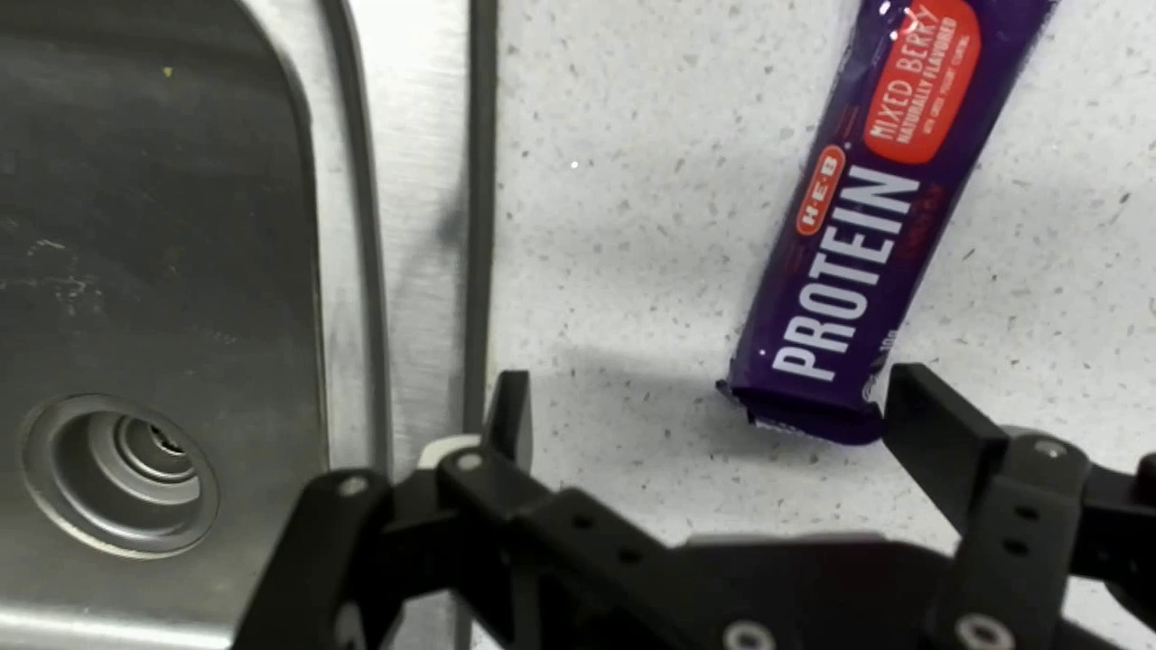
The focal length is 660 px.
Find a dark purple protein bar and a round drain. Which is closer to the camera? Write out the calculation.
Dark purple protein bar: at (936, 51), depth ≈ 15.0 cm
Round drain: at (118, 472), depth ≈ 40.1 cm
Depths: 15.0 < 40.1
Answer: dark purple protein bar
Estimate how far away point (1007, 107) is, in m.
0.17
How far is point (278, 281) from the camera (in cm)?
32.9
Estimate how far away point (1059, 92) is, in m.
0.16
